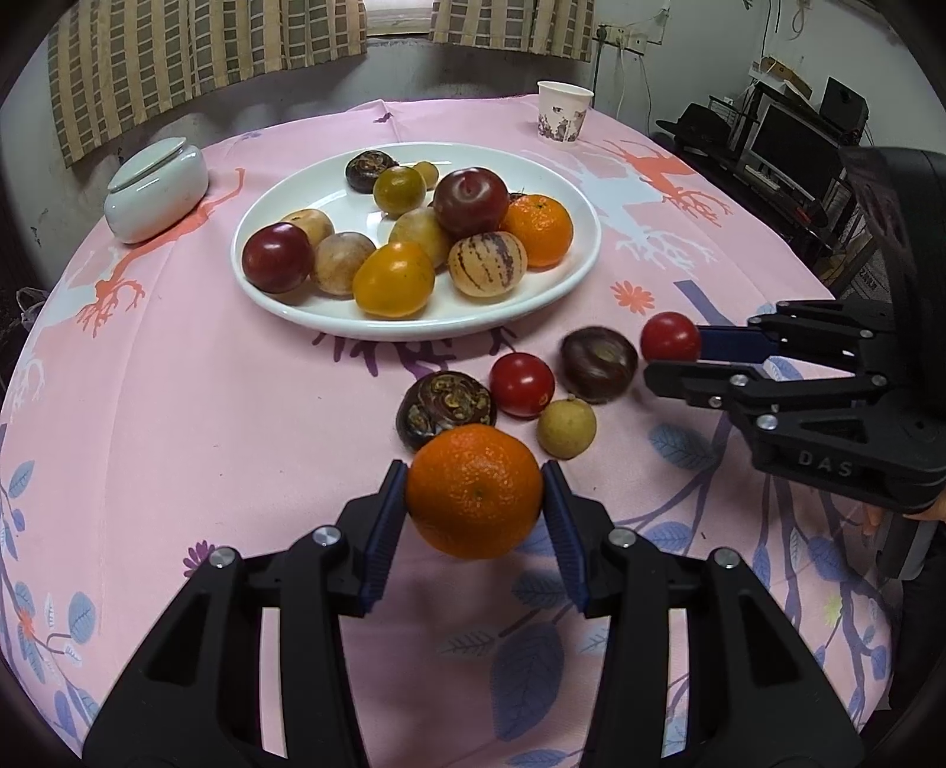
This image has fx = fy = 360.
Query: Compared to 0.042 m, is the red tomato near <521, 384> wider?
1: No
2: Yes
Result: 1: No
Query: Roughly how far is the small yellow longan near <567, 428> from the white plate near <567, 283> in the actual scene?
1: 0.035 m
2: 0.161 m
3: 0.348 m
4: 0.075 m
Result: 4: 0.075 m
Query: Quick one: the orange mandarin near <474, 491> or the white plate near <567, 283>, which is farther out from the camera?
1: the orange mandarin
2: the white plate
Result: 2: the white plate
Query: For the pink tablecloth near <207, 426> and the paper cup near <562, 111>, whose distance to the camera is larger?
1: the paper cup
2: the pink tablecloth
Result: 1: the paper cup
